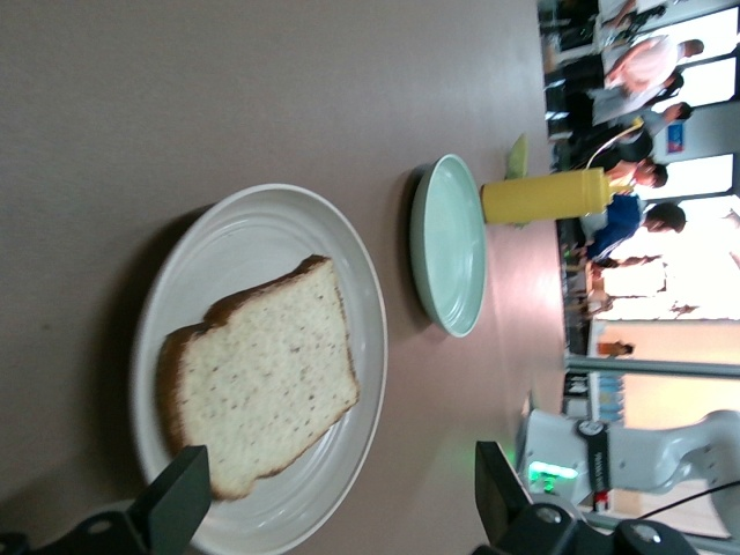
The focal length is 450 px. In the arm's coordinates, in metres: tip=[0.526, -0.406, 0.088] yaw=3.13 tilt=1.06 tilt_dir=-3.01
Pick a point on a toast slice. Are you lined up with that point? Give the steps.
Toast slice: at (256, 380)
Spot straight below the gripper: (192, 423)
Error right in the picture ≈ 0.042 m
Error up in the picture ≈ 0.012 m
Picture right, in the arm's axes = (cos(yaw), sin(yaw)) = (cos(3.13), sin(3.13)) = (-1.000, 0.012)
Picture up, in the arm's axes = (-sin(yaw), cos(yaw)) = (-0.012, -1.000)
Move = error right × picture right + error up × picture up = 0.042 × (-1.000, 0.012) + 0.012 × (-0.012, -1.000) = (-0.042, -0.011) m
New position = tip + move = (0.526, -0.406) + (-0.042, -0.011) = (0.484, -0.417) m
Distance to move = √((-0.042)² + (-0.011)²) = 0.043 m
Lined up (within 0.02 m)? 0.043 ≥ 0.02, so no
